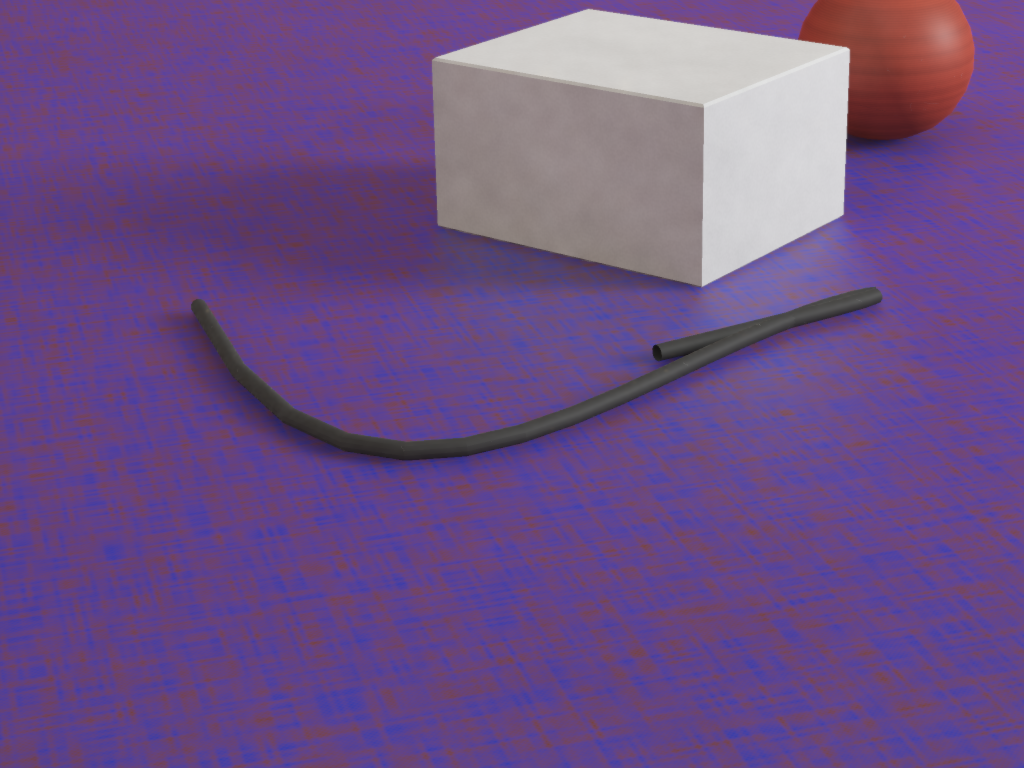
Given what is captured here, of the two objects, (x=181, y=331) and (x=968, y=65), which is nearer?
(x=181, y=331)

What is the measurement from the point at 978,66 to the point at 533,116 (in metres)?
0.28

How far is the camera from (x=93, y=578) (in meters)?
0.46

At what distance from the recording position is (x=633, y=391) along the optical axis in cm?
54.1

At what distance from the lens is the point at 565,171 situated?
0.64 meters

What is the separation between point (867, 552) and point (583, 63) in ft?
0.76

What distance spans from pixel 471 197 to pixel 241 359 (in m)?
0.12

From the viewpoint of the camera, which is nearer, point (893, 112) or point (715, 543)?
point (715, 543)

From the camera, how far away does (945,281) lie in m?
0.62

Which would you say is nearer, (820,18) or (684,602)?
(684,602)

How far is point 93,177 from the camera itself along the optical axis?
2.407ft

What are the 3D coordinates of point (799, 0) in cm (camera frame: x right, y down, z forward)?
(12.9, -17.2, 96.4)

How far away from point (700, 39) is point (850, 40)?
3.12 inches

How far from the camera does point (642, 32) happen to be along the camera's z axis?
0.68m

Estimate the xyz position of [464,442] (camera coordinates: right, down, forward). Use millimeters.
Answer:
(-11, 14, 512)

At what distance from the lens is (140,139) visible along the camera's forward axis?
30.57 inches

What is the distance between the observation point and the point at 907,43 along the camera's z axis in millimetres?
720
